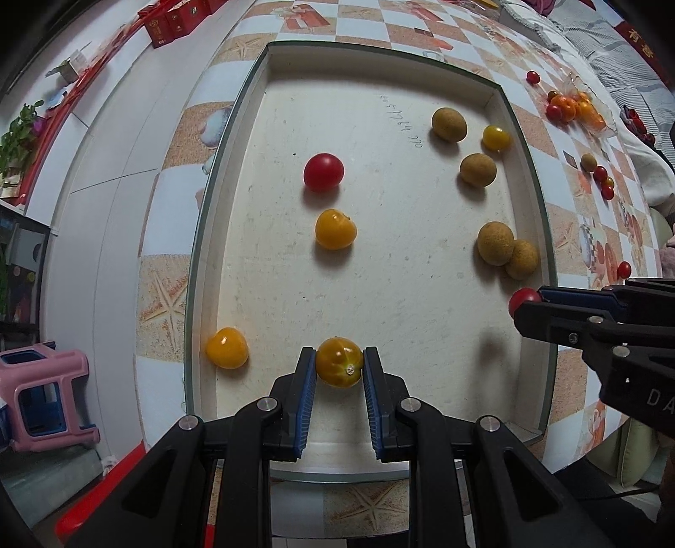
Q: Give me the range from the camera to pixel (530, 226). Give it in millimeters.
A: Depth: 150 millimeters.
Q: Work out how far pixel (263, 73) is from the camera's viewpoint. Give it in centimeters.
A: Looks like 14.8 centimeters.
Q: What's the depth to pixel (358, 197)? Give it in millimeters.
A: Maybe 153 millimeters.
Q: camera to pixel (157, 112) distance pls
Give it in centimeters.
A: Approximately 75.2 centimeters.
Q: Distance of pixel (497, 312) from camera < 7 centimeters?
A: no
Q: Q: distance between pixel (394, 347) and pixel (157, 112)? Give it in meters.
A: roughly 1.331 meters
